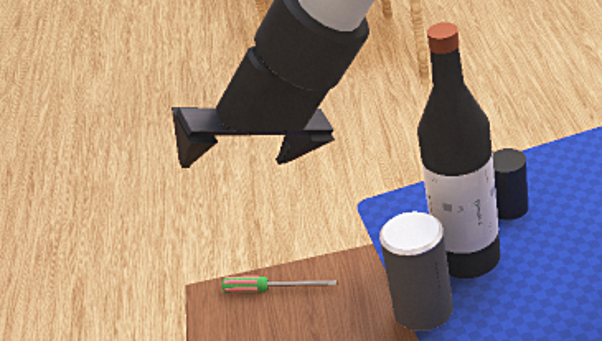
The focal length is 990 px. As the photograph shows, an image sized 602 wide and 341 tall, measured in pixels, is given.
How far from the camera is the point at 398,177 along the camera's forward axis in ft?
8.347

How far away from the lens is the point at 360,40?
2.281ft

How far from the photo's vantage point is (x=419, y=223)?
102.6 cm

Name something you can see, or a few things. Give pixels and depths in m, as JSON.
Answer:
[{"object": "screwdriver", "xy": [263, 284], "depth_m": 1.158}, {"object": "can", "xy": [418, 270], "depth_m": 1.010}]

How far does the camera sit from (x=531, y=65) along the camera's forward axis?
111.45 inches

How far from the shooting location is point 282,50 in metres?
0.693

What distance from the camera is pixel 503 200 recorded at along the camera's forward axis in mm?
1168
